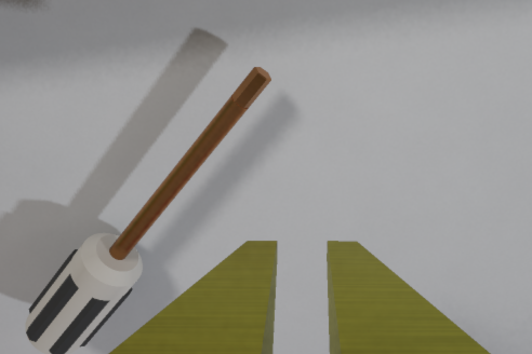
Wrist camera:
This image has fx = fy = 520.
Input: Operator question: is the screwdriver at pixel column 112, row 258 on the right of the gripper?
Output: no
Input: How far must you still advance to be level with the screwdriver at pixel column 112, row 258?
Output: Estimated 1.7 in.
